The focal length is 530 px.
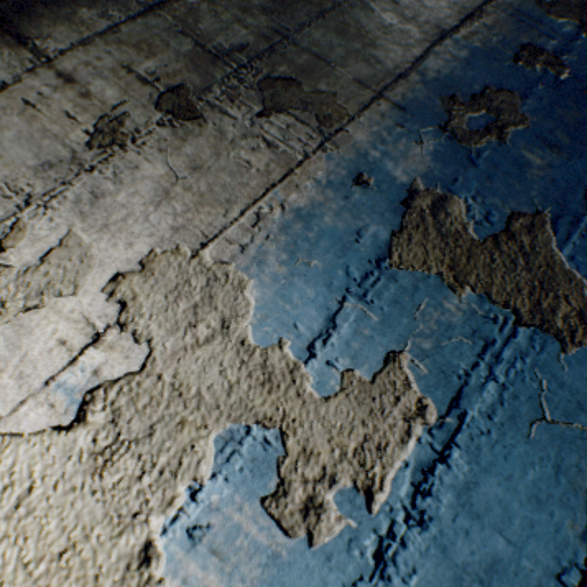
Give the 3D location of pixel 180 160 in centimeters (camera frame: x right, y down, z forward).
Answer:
(-29, -32, 132)

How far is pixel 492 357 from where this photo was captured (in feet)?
3.94

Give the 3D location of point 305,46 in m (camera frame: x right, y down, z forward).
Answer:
(0.03, -0.75, 1.69)

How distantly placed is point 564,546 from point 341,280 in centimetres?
69

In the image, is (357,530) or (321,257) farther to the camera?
(321,257)

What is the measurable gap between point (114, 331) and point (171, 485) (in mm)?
330

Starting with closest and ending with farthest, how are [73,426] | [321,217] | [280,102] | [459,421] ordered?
[73,426]
[459,421]
[321,217]
[280,102]

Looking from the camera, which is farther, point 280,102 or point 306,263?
point 280,102

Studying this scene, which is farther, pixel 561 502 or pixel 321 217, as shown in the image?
pixel 321 217

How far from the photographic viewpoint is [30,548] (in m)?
0.79

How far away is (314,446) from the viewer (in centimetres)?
99

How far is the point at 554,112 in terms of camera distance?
1779mm

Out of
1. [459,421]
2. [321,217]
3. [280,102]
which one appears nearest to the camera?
[459,421]

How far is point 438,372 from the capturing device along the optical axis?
115cm

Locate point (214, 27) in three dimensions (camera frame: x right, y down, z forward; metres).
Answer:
(-0.24, -0.79, 1.63)

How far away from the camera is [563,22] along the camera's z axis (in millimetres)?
2112

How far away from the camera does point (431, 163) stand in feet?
4.98

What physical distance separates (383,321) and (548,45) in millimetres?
1404

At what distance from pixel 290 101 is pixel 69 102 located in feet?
1.94

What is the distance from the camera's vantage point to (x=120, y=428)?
0.92 m

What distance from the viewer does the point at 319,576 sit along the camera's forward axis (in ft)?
2.84

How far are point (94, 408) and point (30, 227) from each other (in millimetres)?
447

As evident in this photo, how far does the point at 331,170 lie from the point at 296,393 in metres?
0.65
